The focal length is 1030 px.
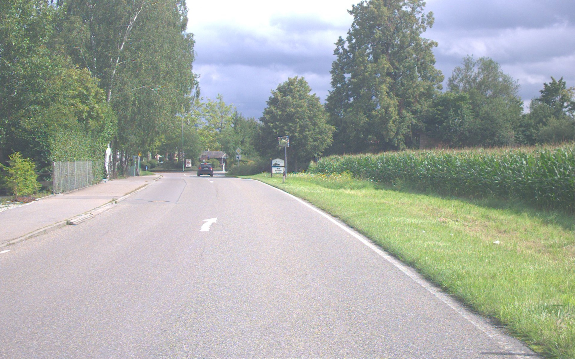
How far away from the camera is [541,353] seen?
818 centimetres

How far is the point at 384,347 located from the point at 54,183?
31.5 metres

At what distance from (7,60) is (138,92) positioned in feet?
80.6

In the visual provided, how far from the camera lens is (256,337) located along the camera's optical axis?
8.93 meters

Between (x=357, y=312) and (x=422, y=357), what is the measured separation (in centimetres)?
249

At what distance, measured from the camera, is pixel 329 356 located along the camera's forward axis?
8.10m

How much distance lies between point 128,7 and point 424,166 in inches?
935

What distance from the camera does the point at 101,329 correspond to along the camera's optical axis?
933 centimetres

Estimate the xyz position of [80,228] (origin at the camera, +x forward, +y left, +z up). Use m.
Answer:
(23.32, 4.66, -1.19)

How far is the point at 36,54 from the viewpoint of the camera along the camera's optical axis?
40244 mm

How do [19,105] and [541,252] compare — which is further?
[19,105]

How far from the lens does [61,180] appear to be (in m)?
39.1

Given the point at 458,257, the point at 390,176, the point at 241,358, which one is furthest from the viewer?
the point at 390,176

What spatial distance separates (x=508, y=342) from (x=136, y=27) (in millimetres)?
60044

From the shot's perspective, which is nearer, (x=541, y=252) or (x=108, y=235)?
(x=541, y=252)

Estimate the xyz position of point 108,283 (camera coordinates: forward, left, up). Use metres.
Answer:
(12.79, 2.21, -1.34)

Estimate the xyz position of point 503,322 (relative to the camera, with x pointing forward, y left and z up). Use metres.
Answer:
(9.64, -2.05, -1.37)

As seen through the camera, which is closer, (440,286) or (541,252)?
(440,286)

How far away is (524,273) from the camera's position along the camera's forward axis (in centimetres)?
1343

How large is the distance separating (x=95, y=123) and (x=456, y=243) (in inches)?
1262

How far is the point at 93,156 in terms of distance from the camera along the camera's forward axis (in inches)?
1919

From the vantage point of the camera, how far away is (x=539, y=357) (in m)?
8.16

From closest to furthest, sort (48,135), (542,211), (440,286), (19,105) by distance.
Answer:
(440,286) < (542,211) < (48,135) < (19,105)
